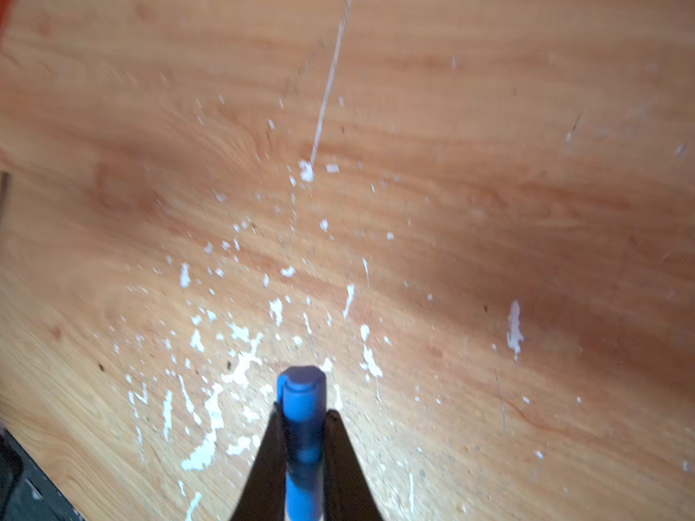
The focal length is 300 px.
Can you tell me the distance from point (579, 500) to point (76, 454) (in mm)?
394

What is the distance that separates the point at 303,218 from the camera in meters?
0.239

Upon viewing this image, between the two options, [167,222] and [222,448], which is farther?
[167,222]

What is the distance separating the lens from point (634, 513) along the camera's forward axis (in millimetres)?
180

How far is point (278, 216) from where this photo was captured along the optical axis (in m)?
0.244

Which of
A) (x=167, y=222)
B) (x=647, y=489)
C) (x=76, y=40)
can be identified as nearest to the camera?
(x=647, y=489)

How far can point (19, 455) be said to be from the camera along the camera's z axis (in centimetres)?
27.5

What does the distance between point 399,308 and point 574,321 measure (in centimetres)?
9.7

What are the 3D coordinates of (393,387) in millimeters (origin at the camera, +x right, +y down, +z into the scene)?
(29, 80, 209)

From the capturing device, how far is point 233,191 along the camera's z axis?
10.08 inches

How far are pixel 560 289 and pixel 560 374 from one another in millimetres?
46

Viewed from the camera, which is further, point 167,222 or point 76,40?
point 76,40

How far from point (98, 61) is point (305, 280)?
14.56 inches

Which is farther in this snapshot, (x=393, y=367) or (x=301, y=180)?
(x=301, y=180)

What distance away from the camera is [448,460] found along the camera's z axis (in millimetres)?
198

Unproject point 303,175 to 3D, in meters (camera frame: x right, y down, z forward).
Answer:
(-0.038, -0.065, 0.243)

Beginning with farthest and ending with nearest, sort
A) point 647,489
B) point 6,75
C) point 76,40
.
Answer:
point 6,75 → point 76,40 → point 647,489

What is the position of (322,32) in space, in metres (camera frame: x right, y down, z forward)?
(-0.023, -0.185, 0.256)

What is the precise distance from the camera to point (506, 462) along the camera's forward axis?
0.193 metres

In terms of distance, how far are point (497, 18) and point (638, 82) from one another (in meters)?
0.093

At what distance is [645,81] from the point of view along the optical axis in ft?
0.668

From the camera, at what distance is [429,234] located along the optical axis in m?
0.217

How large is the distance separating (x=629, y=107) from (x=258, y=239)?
0.255m
